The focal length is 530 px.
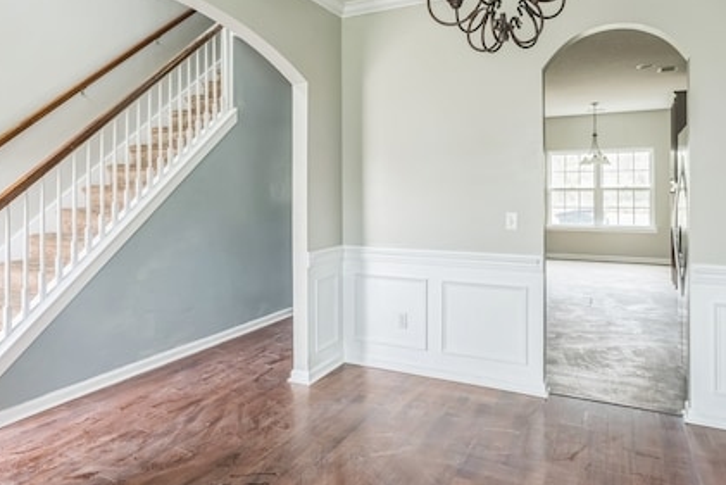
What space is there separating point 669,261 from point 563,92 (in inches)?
150

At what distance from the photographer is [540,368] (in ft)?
11.6

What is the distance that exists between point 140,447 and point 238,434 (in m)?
0.50

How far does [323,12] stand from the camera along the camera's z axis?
12.2 ft

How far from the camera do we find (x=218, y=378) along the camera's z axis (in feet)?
12.4

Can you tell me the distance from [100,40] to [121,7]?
422mm

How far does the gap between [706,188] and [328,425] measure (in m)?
2.52

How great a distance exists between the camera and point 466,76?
358 cm

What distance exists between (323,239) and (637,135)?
25.1 ft

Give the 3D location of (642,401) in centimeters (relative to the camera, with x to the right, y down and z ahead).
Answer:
(174, 97, 347)

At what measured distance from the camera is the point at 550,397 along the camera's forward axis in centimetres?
351

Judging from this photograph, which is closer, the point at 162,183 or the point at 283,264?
the point at 162,183

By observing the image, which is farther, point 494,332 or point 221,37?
point 221,37

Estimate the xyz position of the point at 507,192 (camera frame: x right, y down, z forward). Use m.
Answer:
(0.96, -0.34, 3.53)

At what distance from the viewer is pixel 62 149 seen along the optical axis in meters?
3.30

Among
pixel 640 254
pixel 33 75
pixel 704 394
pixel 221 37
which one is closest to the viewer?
pixel 704 394

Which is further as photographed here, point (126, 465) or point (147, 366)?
point (147, 366)

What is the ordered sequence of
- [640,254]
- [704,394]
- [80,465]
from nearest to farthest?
[80,465]
[704,394]
[640,254]

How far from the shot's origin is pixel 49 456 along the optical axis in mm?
2699

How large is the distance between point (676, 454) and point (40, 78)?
4.83 m

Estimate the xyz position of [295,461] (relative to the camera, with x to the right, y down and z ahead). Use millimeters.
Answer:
(-334, 1061, 2696)

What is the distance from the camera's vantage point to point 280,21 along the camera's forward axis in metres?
3.26

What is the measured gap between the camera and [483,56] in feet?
11.5
